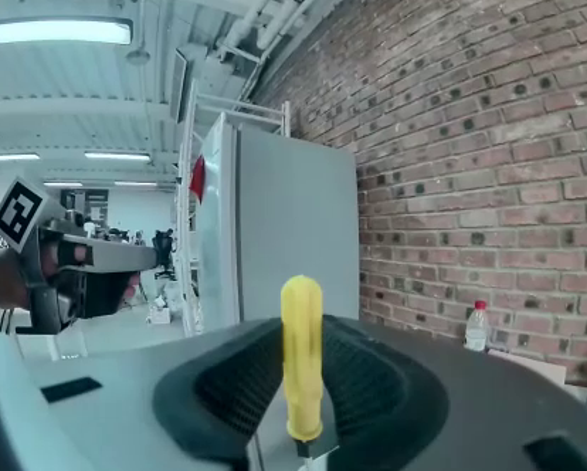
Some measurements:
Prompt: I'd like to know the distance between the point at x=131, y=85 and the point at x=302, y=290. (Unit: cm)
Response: 311.5 centimetres

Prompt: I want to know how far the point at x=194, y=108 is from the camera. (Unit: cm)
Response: 95.5 centimetres

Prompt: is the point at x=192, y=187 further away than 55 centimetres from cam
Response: yes

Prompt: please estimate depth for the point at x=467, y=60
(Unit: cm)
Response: 43.6 centimetres

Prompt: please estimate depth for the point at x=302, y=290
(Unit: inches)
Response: 4.3 inches

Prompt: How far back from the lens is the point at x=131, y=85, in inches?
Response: 71.5 inches

